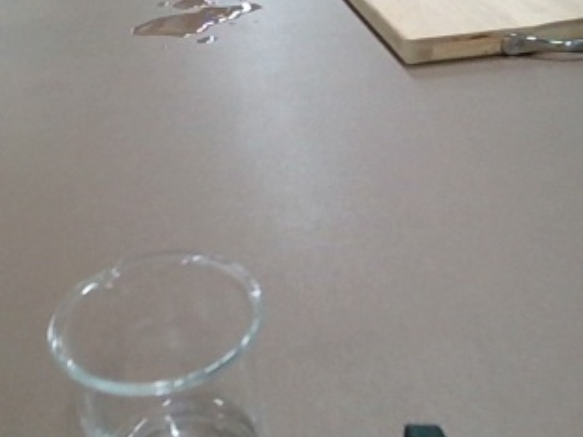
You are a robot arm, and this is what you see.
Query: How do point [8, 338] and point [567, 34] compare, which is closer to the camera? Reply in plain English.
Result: The nearer one is point [8, 338].
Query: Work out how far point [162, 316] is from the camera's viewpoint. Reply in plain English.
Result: About 230 millimetres from the camera.
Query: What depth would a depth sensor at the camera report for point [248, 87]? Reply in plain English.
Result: Roughly 431 millimetres from the viewpoint.
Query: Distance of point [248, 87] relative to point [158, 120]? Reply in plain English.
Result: They're about 63 millimetres apart.
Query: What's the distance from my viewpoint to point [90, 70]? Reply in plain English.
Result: It's 474 millimetres away.
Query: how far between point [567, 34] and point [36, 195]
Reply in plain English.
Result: Close to 330 millimetres.
